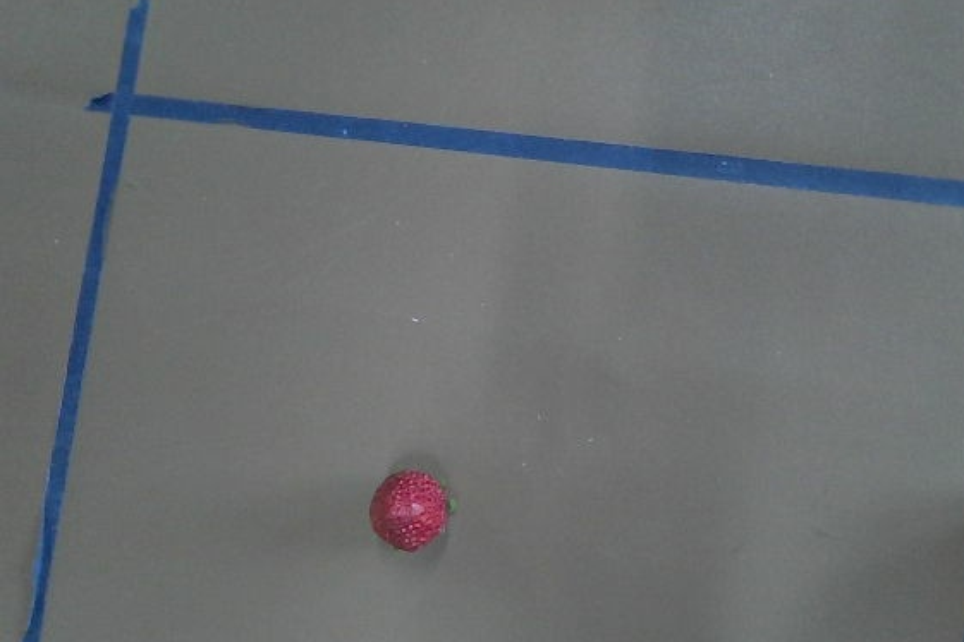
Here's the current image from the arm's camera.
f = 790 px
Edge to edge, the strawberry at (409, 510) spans 3.1 centimetres.
